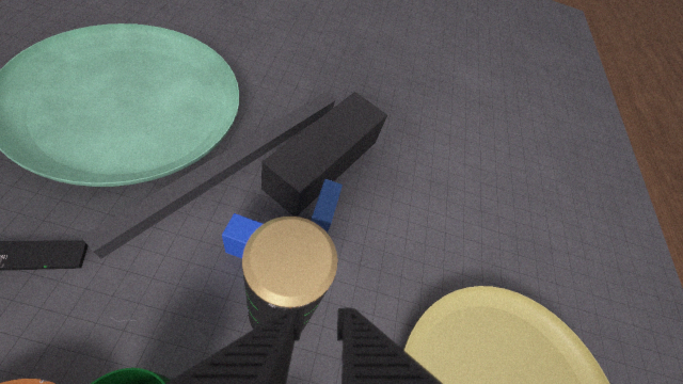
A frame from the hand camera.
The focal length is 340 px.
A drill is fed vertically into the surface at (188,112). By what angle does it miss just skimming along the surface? 90 degrees
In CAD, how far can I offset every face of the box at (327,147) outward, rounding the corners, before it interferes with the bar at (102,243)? 2.4 centimetres
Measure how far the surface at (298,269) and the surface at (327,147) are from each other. 17.9 centimetres
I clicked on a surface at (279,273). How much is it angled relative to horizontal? 0 degrees
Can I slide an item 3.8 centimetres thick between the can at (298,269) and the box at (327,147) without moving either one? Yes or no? yes
